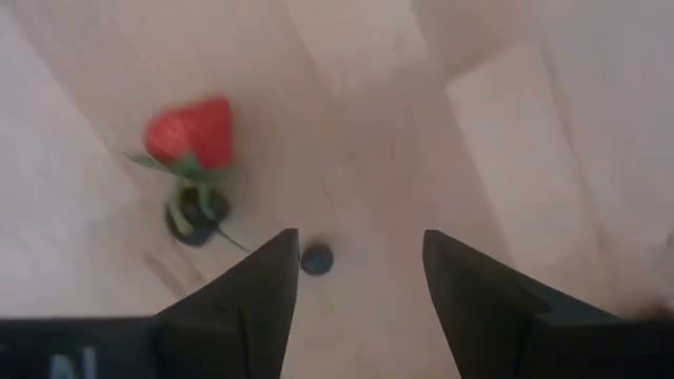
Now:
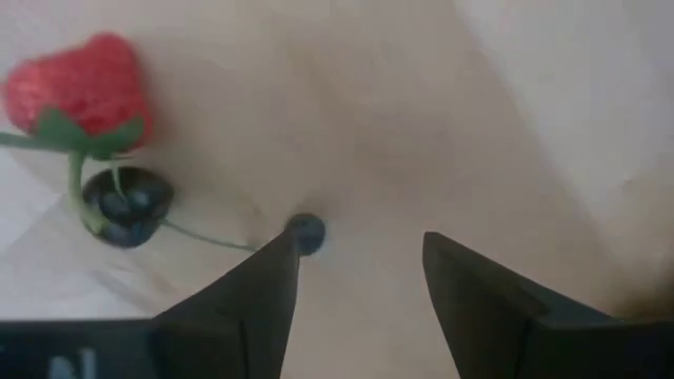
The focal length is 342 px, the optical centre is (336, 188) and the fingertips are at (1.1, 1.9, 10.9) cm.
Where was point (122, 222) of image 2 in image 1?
[194, 226]
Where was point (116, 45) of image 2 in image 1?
[225, 105]
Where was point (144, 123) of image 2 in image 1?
[229, 163]
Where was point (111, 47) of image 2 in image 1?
[222, 106]
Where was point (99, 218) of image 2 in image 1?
[185, 223]
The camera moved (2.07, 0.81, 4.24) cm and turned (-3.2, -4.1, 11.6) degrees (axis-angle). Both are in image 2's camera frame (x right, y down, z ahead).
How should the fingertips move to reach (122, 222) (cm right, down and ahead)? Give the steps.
Same point in image 1: (194, 226)
Lens distortion: small
With the camera's turn undone = (194, 226) rotated by (3.2, 4.1, -11.6) degrees = (231, 231)
Shift in x = 231 - 122 = 109 px
Pixels from centre = 231 - 336 = -105 px
Depth = (focal length · move right - pixels from centre · move ahead) / shift = (342 · 2.07 - (-105) · 4.24) / 109 = (707.94 - (-445.2)) / 109 = 1153.14 / 109 = 10.6 cm
Right of the camera = (x - centre x) · depth / focal length = (122 - 336) · 10.6 / 342 = -6.6 cm
Down from the camera = (y - centre y) · depth / focal length = (222 - 188) · 10.6 / 342 = 1.1 cm
Offset = (right, down, depth) - fingertips = (-6.6, 1.1, 10.6) - (1.1, 1.9, 10.9) = (-7.7, -0.8, -0.3) cm
If I closed now, would that point be between the fingertips? no
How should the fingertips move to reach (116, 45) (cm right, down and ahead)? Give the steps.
Same point in image 1: (225, 105)
Lens distortion: small
With the camera's turn undone = (225, 105) rotated by (3.2, 4.1, -11.6) degrees = (234, 108)
Shift in x = 234 - 116 = 118 px
Pixels from centre = 234 - 336 = -102 px
Depth = (focal length · move right - pixels from centre · move ahead) / shift = (342 · 2.07 - (-102) · 4.24) / 118 = (707.94 - (-432.48)) / 118 = 1140.42 / 118 = 9.7 cm
Right of the camera = (x - centre x) · depth / focal length = (116 - 336) · 9.7 / 342 = -6.2 cm
Down from the camera = (y - centre y) · depth / focal length = (45 - 188) · 9.7 / 342 = -4.1 cm
Offset = (right, down, depth) - fingertips = (-6.2, -4.1, 9.7) - (1.1, 1.9, 10.9) = (-7.3, -6.0, -1.2) cm
If I closed now, would that point be between the fingertips? no
